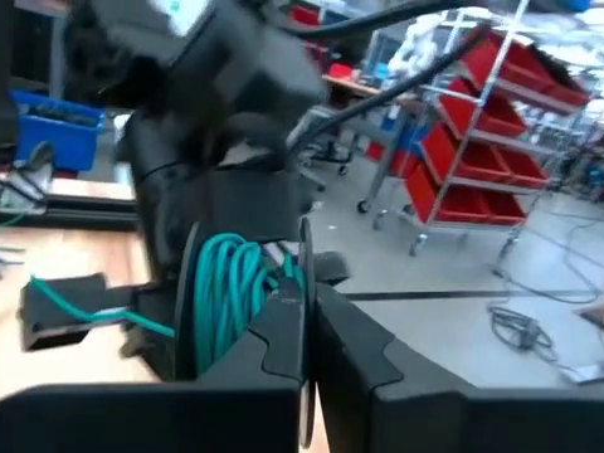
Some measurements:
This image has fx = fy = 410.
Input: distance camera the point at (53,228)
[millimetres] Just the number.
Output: 515
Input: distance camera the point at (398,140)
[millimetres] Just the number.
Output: 3379
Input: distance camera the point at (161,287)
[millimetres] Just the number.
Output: 198
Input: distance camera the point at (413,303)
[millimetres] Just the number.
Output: 2341
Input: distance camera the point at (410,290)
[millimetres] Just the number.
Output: 2488
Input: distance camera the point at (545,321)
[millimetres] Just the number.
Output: 2647
